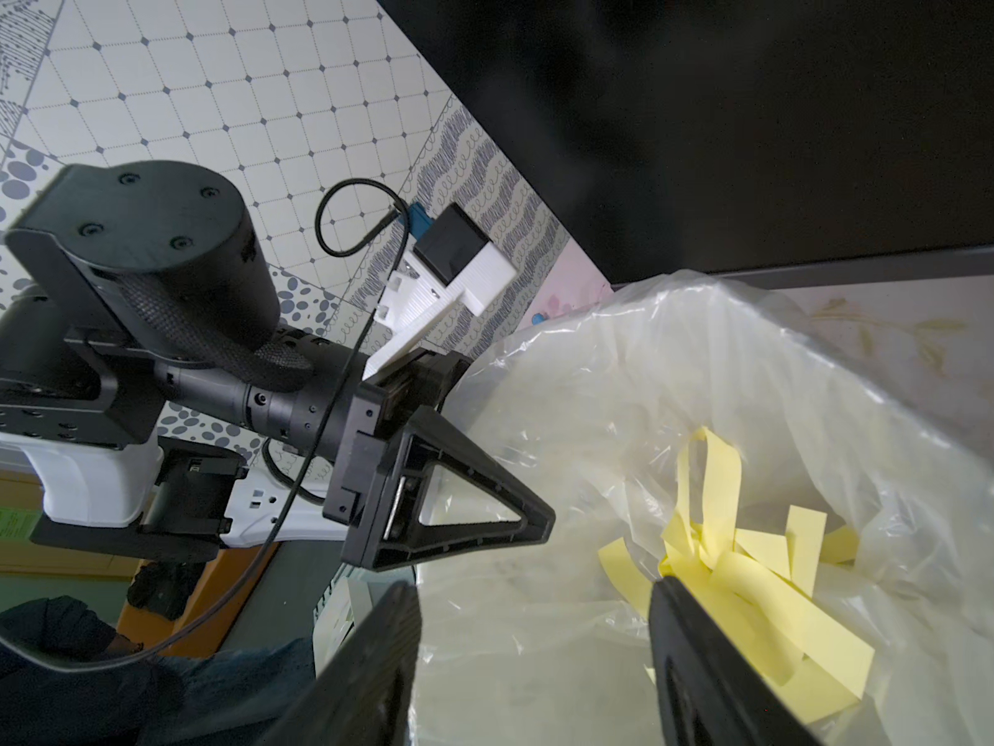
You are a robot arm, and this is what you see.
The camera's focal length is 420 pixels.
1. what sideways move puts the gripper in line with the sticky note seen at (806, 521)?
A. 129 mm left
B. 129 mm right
B
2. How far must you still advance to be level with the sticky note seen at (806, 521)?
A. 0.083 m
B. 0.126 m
A
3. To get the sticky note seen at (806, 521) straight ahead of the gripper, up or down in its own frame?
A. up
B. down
B
